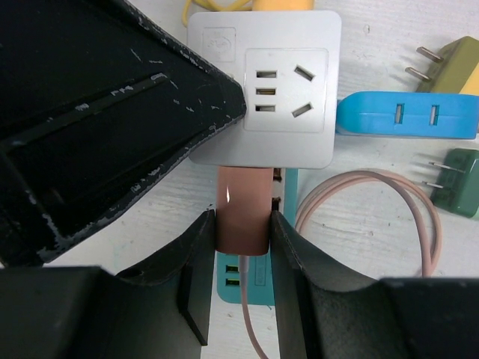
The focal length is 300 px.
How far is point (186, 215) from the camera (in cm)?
21.8
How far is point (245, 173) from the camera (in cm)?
12.4
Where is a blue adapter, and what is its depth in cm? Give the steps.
Pixel: (368, 112)
Edge pixels: (407, 136), (408, 93)
Size in the image = sqrt((408 - 407)**2 + (136 - 93)**2) = 43 px
True size ~ 1.8 cm
Depth = focal length * true size / size in the image = 300 * 1.8 / 43 = 12.6 cm
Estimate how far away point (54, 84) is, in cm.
6.1
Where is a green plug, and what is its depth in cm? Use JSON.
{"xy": [454, 194], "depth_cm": 17.8}
